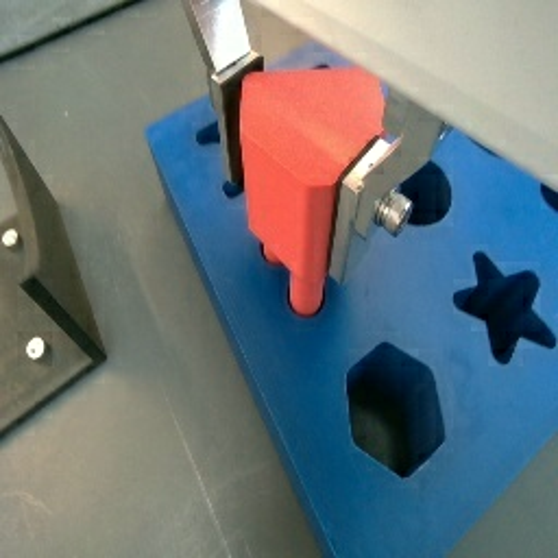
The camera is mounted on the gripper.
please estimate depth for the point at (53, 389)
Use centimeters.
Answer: 19.8 centimeters
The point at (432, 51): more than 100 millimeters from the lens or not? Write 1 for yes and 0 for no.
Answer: 0
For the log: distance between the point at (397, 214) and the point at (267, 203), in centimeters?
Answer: 4.9 centimeters
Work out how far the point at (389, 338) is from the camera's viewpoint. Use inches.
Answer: 6.2 inches
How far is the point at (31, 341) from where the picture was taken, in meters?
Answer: 0.205 meters
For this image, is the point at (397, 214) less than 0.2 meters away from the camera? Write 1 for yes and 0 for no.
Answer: 1
